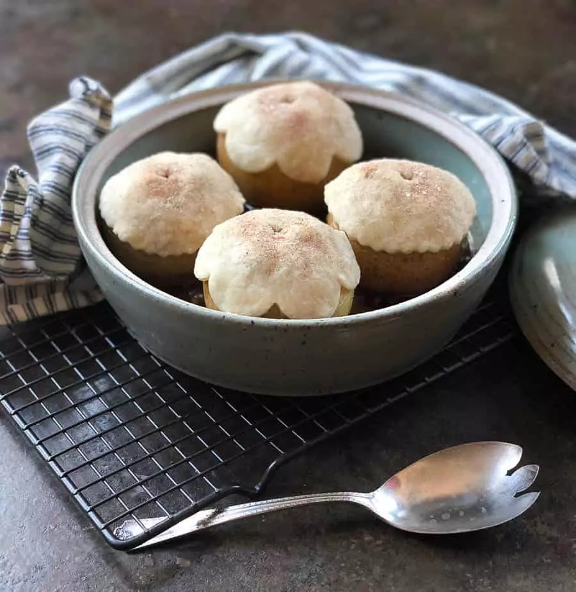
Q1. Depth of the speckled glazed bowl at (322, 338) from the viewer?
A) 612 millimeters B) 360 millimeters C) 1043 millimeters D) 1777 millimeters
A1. A

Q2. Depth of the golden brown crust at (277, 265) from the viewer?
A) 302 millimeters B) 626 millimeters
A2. B

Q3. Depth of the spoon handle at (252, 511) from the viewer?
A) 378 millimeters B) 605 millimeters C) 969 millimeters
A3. B

